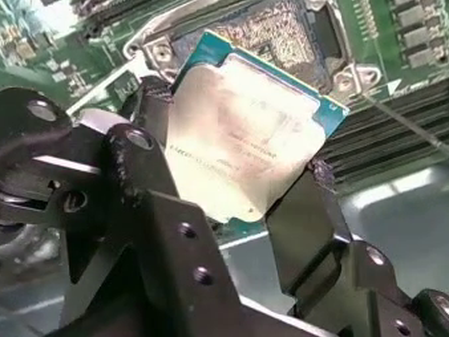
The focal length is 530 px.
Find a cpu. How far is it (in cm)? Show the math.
Position in the image: (249, 133)
Endpoints: (171, 100), (299, 174)
Apparent span = √((299 − 171)² + (174 − 100)²) = 148 px
Physical span ≈ 4.2 cm
Depth = focal length × physical span / apparent span = 530 × 4.2 / 148 = 15.0 cm
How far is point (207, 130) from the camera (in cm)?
14.2
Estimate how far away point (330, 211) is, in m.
0.13
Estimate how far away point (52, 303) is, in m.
0.33
